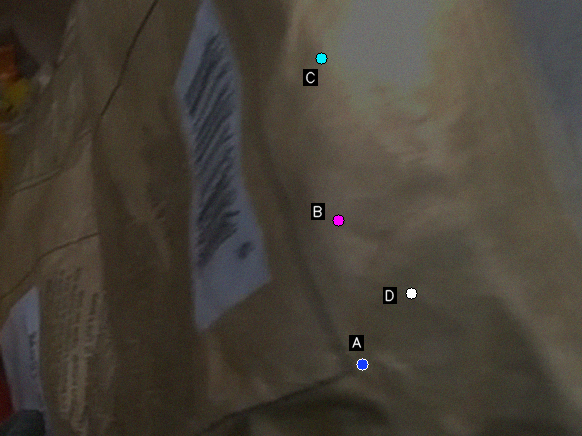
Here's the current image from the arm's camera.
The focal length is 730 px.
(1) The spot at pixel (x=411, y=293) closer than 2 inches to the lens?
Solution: no
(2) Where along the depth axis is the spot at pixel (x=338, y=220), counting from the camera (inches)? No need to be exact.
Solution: ~3 inches
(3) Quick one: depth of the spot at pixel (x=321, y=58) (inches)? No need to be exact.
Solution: ~4 inches
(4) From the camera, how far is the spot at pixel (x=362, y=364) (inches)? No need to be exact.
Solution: ~3 inches
